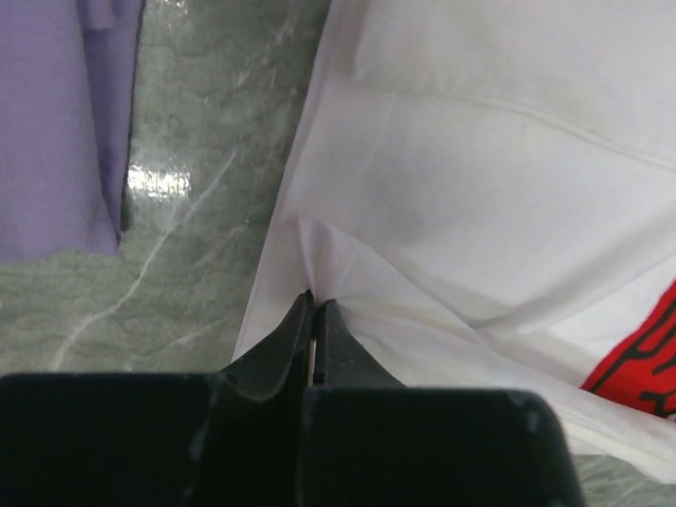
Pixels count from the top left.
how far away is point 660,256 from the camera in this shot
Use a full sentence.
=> The estimated depth of point 660,256 from the camera is 19.4 centimetres.
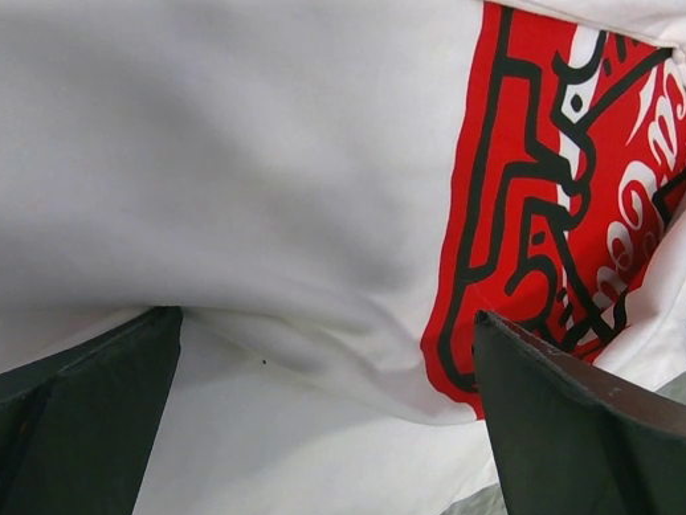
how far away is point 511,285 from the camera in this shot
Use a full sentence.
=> The estimated depth of point 511,285 from the camera is 23.4 centimetres.
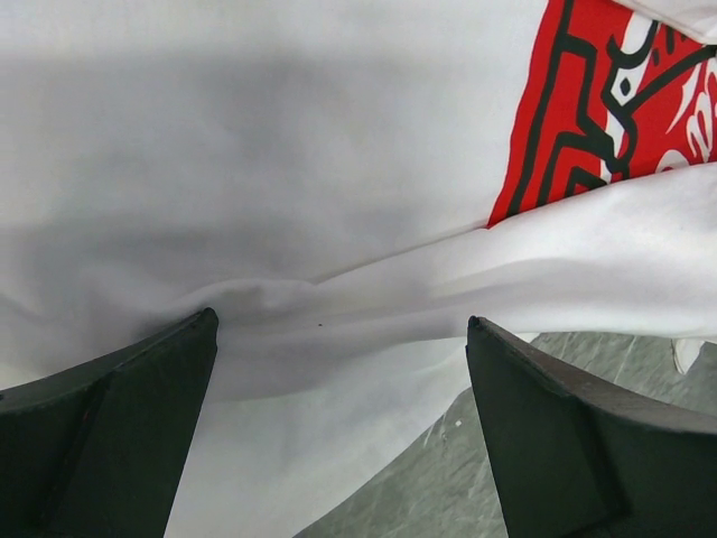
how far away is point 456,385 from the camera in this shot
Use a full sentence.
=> The estimated depth of point 456,385 from the camera is 22.0 centimetres.
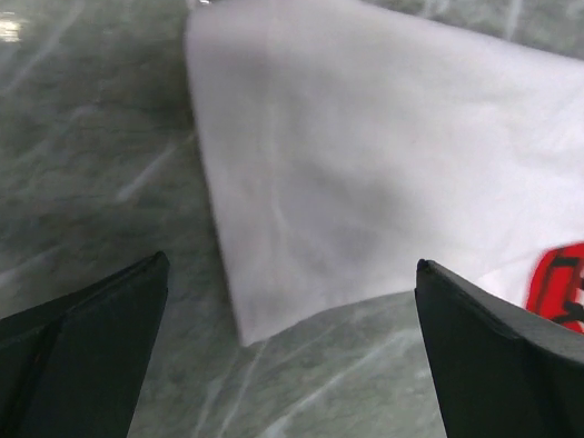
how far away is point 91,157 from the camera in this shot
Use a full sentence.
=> The estimated depth of point 91,157 from the camera is 13.5 centimetres.
